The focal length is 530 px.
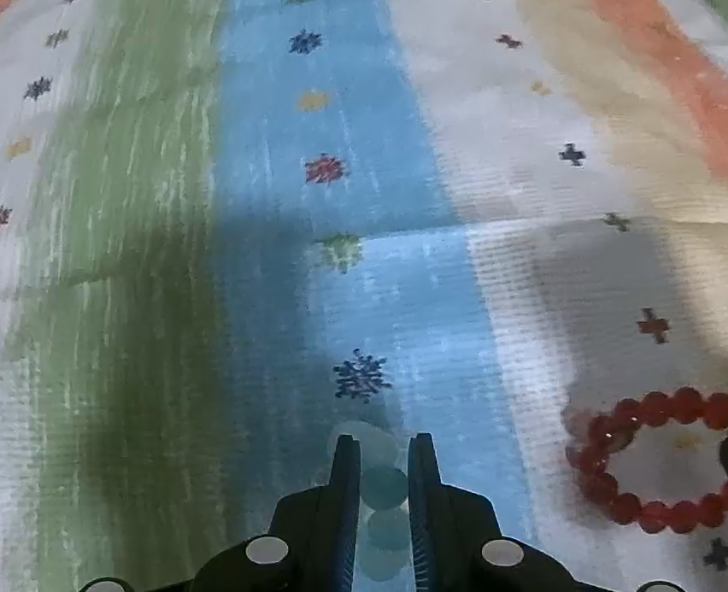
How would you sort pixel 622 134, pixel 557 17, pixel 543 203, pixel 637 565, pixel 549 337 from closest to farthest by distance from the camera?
pixel 637 565 < pixel 549 337 < pixel 543 203 < pixel 622 134 < pixel 557 17

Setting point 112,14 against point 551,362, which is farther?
point 112,14

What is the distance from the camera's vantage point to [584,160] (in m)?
0.278

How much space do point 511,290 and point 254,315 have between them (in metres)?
0.115

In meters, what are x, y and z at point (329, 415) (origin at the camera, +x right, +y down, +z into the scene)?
(-0.014, 0.047, 0.204)

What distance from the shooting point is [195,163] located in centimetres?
26.3

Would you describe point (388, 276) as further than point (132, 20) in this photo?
No

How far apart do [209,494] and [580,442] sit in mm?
152

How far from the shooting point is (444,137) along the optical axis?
0.916 feet

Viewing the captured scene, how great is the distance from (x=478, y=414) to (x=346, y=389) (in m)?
0.054

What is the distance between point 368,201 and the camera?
25.5cm

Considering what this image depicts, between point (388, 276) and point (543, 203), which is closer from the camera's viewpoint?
point (388, 276)

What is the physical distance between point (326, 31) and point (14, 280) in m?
0.248

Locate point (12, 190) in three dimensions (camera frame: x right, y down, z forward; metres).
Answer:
(-0.202, -0.063, 0.249)

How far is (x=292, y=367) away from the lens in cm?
21.3

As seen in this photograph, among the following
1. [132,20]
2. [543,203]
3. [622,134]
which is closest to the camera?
[543,203]

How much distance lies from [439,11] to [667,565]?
37.4 cm

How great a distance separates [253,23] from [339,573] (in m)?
0.353

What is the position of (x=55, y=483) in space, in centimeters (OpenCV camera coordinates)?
(-12.7, 7.4, 17.7)

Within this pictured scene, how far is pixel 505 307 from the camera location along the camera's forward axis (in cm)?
22.8

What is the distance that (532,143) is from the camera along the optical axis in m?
0.281

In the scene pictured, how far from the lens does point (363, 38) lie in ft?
1.058

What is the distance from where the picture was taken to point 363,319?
22.4 centimetres
